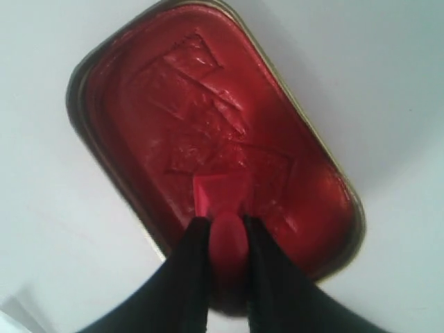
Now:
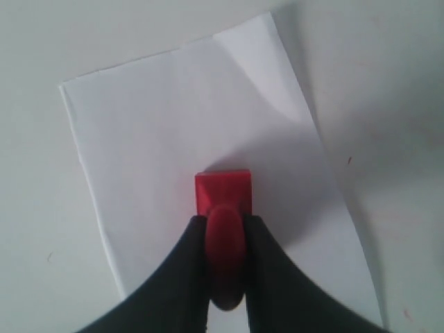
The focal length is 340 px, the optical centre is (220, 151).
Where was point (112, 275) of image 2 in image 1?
out of view
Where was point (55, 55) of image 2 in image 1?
out of view
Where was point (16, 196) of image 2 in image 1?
out of view
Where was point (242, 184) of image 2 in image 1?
moved
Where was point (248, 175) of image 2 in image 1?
moved
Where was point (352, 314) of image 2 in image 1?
on the gripper
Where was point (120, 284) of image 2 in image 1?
out of view
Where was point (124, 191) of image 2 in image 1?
out of view
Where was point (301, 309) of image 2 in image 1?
on the gripper
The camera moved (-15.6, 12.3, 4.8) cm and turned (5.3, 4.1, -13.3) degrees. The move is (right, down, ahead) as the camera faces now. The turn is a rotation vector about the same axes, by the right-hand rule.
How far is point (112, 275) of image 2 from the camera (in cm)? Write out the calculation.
Same point in image 1: out of view, so can't triangulate
Estimated depth ≈ 13.5 cm
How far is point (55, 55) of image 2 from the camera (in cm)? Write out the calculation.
Same point in image 1: out of view, so can't triangulate
Estimated depth ≈ 13.3 cm
